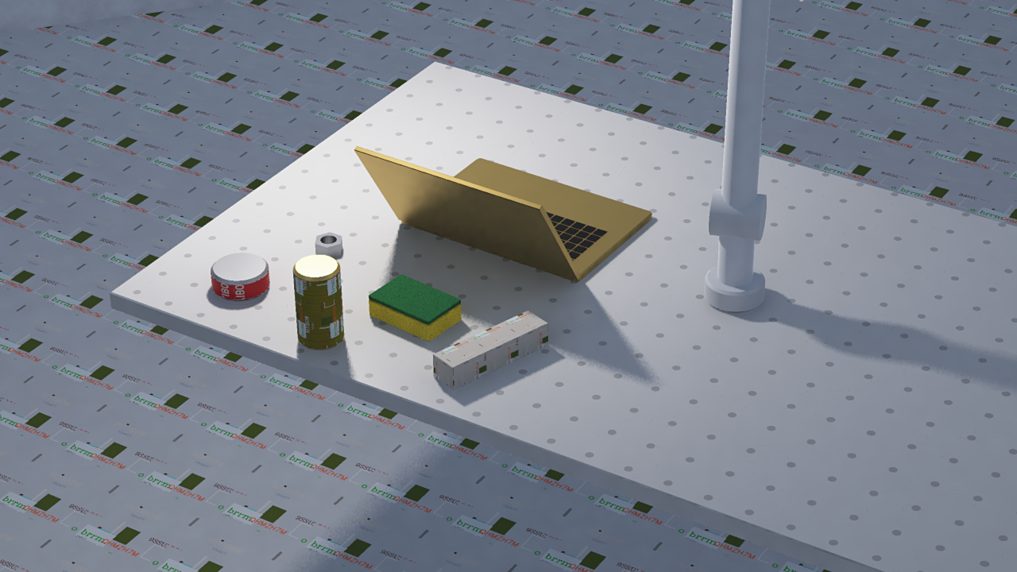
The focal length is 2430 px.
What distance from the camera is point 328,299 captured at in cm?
337.4

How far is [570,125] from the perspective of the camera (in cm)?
396.4

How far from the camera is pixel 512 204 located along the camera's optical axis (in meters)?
3.423

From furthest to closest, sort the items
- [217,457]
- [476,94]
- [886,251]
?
[217,457], [476,94], [886,251]

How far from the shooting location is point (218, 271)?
353.3 cm

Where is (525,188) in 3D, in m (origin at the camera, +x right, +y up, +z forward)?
(0.027, 0.151, 3.768)

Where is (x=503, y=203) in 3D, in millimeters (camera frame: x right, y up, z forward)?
(-7, 116, 3437)

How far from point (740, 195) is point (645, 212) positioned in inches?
12.62

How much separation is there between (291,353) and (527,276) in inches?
15.22

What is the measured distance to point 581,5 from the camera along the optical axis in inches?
247.86

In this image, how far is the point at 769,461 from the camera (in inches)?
125.37

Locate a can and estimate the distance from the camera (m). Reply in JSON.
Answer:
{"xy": [240, 276], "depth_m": 3.519}

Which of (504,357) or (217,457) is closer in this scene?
(504,357)

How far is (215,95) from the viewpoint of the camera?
5.903m

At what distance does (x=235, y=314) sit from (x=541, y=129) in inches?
27.67

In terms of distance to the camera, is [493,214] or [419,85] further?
[419,85]

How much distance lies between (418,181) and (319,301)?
0.874ft

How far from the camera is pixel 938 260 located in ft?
11.810
